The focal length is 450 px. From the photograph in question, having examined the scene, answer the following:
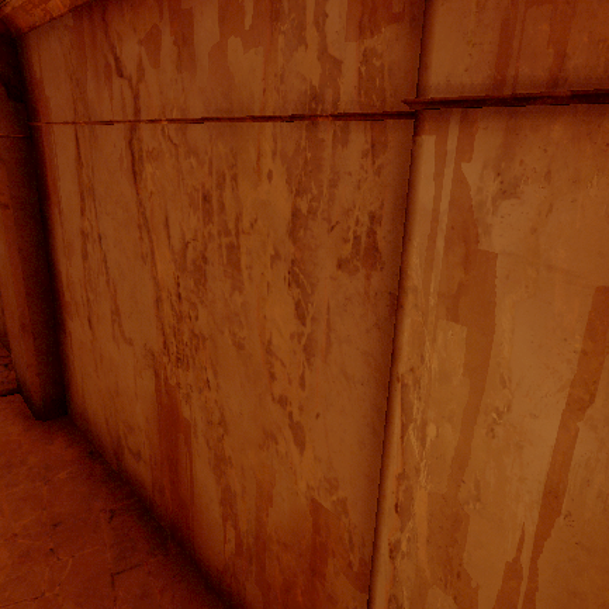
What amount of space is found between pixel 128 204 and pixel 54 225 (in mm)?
1781

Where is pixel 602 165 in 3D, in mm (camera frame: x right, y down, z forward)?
(618, -288, 874)

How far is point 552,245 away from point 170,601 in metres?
3.49

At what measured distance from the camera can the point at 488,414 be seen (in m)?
1.18

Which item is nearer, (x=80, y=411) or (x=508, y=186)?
(x=508, y=186)

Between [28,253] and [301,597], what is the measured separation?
4.18 metres

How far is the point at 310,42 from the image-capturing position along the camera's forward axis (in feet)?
5.58

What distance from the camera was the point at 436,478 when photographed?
53.2 inches

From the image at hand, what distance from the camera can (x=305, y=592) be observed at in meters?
2.44

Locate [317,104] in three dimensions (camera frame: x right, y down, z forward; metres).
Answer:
(0.06, -0.77, 1.73)

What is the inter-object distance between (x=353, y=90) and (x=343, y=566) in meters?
2.09

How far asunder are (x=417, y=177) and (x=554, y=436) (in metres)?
0.75

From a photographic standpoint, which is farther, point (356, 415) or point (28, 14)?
point (28, 14)

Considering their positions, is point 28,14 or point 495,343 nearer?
point 495,343

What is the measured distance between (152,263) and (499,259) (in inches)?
98.3

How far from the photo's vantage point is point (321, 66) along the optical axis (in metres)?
1.68

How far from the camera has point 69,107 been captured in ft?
12.0

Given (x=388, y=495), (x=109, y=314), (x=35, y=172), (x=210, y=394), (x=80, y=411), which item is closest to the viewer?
(x=388, y=495)

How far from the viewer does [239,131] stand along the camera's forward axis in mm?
2123

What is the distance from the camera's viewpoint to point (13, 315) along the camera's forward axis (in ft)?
17.2

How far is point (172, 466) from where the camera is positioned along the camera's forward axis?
3.49m

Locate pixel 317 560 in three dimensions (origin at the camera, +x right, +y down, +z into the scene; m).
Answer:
(0.07, 1.30, 2.31)

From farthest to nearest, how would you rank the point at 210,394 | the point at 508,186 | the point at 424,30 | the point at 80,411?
the point at 80,411, the point at 210,394, the point at 424,30, the point at 508,186
